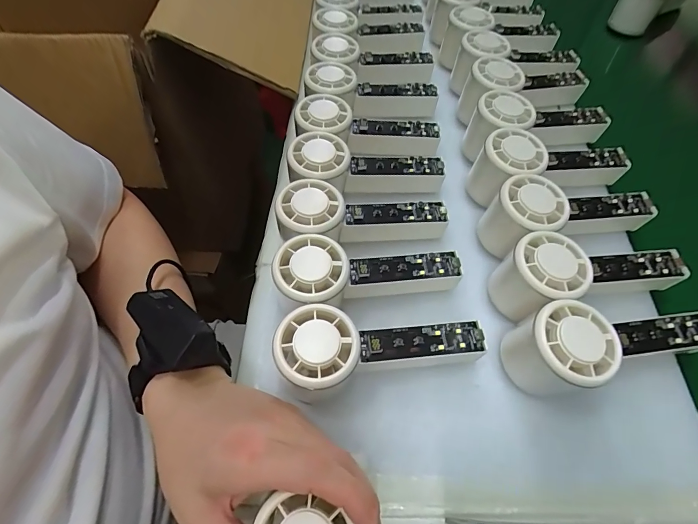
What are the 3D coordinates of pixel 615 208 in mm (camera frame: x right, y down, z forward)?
(236, -47, 339)

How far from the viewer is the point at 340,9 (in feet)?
1.57

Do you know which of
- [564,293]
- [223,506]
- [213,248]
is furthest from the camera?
[213,248]

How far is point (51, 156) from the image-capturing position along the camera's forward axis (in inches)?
11.66

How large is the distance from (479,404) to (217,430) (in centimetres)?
18.9

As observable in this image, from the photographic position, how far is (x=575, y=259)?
285mm

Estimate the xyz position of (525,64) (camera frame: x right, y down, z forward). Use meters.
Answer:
(0.207, -0.231, 0.448)

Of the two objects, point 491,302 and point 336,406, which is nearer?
point 336,406

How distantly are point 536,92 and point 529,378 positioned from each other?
32.1cm

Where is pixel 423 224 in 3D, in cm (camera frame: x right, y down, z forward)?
(6.6, -3.3, 33.9)

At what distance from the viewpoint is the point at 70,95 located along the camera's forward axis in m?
0.44

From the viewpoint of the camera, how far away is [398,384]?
0.29 metres

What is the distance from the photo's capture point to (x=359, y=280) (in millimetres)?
300

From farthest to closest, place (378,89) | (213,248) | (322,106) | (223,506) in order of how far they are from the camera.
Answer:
1. (213,248)
2. (378,89)
3. (322,106)
4. (223,506)

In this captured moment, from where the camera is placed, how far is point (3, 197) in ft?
0.71

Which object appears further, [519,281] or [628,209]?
[628,209]

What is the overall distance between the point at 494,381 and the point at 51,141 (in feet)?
1.30

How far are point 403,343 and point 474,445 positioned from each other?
0.09 meters

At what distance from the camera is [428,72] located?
18.19 inches

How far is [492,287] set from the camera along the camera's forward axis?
12.75 inches

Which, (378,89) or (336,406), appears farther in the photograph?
(378,89)

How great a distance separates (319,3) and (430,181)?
0.32 metres

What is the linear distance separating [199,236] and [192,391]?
558mm
